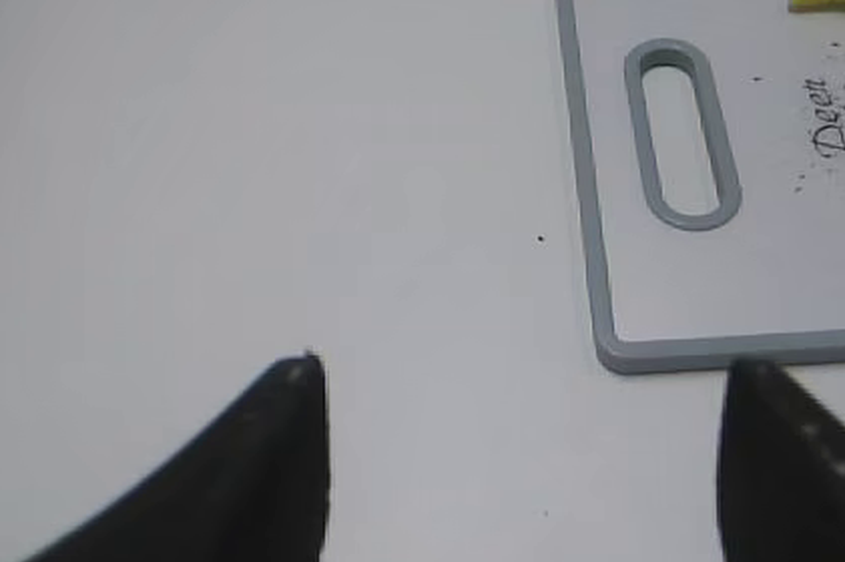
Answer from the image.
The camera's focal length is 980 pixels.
Sideways, where's the board near [581, 159] compared to the fingertips, in centimeters? Answer: About 2.9 cm to the right, I think.
If we only count the gripper's forward direction, how far is the board near [581, 159] from the fingertips, in centimeters? Answer: Roughly 30.5 cm ahead of the tips.
